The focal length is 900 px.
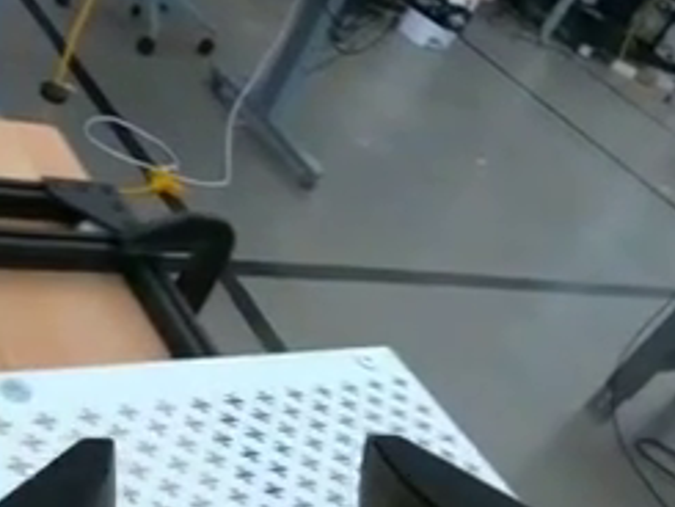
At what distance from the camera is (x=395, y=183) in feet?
11.250

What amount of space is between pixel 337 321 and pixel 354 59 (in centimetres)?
232.6

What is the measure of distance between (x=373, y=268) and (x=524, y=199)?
136.3 cm

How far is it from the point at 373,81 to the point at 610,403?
6.844 feet

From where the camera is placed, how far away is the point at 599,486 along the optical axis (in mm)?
2427

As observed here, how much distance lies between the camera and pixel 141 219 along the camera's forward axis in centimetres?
61.2

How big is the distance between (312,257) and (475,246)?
872mm

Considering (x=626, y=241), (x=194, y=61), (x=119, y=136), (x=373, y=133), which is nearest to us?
(x=119, y=136)

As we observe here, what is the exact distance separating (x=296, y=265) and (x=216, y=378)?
2218 mm

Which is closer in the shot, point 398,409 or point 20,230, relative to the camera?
point 398,409

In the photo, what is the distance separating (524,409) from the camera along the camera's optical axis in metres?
2.545

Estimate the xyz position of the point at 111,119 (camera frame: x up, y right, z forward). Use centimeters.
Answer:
(40.9, -68.9, 266.8)

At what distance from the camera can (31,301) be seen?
51.5 cm

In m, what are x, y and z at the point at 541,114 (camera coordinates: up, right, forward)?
(0.748, 1.067, 5.263)

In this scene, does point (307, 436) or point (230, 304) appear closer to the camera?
point (307, 436)

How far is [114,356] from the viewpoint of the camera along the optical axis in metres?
0.516

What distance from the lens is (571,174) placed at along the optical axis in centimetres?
455.7

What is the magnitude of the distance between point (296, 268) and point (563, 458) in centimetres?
85.4

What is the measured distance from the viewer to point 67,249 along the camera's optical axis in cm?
55.1

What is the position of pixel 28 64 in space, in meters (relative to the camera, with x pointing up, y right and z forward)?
(0.596, -0.964, 2.701)

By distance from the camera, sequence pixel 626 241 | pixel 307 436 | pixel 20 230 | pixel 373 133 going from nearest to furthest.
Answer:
pixel 307 436, pixel 20 230, pixel 373 133, pixel 626 241

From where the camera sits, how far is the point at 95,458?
0.306 ft

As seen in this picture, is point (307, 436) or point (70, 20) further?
point (70, 20)
